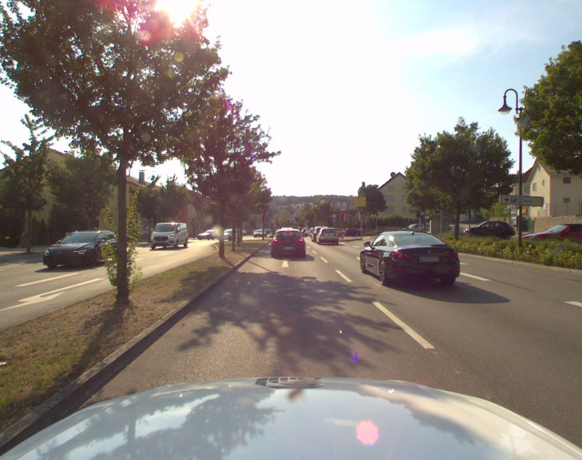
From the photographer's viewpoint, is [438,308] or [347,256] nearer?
[438,308]

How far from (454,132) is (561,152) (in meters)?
11.9

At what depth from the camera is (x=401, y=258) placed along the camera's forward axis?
954 cm

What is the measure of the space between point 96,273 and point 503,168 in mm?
22195

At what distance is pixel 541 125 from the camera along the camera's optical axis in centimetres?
1460

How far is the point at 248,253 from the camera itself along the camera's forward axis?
21825 millimetres

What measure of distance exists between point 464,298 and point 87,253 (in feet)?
46.0

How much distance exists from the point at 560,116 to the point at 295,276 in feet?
34.3

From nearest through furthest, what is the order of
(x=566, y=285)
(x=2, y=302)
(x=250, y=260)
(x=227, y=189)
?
(x=2, y=302) < (x=566, y=285) < (x=227, y=189) < (x=250, y=260)

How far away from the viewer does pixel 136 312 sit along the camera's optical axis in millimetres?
6622

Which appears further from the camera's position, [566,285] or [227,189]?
[227,189]

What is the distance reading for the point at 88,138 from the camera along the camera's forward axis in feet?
23.5

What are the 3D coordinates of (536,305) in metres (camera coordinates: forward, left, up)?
(7.62, -4.56, -1.38)

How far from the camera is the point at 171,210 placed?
5301cm

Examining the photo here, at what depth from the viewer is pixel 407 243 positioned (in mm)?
10314

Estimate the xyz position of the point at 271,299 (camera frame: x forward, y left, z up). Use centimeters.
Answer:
(862, 44, -146)

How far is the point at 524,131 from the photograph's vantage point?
15861 mm

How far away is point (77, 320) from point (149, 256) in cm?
1642

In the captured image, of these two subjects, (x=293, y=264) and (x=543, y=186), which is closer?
(x=293, y=264)

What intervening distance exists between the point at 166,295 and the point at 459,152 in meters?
20.6

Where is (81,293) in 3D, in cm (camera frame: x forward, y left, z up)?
(945, 498, -149)

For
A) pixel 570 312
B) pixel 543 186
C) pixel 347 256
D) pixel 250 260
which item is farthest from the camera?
pixel 543 186

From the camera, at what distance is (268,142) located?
1857cm
